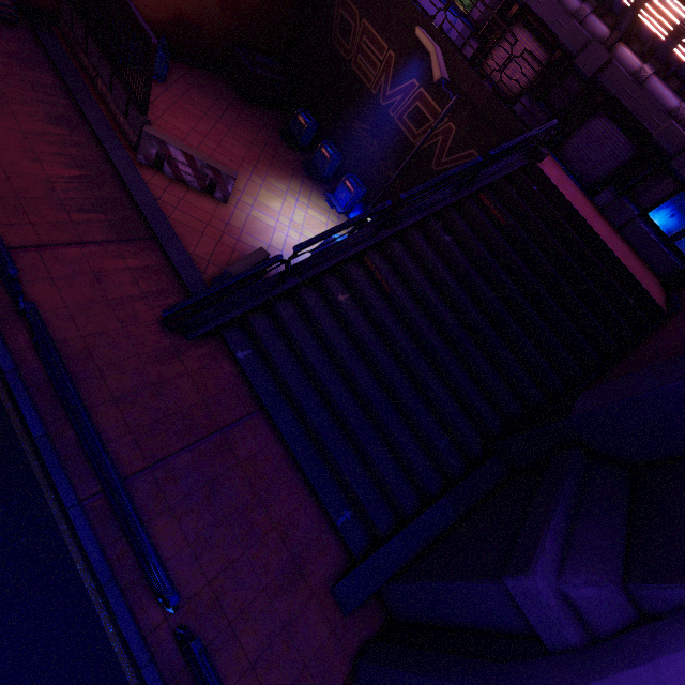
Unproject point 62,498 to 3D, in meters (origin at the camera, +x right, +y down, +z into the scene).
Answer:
(-4.29, 2.39, 5.25)

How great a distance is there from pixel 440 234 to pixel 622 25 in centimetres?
1039

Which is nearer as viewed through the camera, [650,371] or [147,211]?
[650,371]

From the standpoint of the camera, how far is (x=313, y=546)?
6887 millimetres

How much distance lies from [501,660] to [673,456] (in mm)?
4336

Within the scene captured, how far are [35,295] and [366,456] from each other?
7331 mm

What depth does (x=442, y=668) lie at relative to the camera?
496 centimetres

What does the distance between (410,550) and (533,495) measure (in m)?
2.68

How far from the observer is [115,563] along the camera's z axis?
5207 mm

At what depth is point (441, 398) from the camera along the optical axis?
325 inches

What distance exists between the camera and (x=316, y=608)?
20.9 ft

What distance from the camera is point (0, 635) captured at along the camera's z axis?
4434 millimetres

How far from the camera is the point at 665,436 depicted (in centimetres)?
579

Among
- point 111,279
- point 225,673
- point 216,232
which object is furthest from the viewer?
point 216,232

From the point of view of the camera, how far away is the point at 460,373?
338 inches

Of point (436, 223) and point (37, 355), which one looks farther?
point (436, 223)

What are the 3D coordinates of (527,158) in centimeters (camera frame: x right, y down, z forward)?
(570, -567, 1058)

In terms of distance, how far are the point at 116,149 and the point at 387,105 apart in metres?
9.56

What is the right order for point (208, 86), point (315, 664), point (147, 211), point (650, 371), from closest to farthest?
point (315, 664)
point (650, 371)
point (147, 211)
point (208, 86)

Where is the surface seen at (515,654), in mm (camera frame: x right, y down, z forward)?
(2407, 4345, 4770)

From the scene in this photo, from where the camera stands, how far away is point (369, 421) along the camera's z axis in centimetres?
815

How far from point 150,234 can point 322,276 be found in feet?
14.4

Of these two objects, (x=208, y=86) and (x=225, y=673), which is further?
(x=208, y=86)
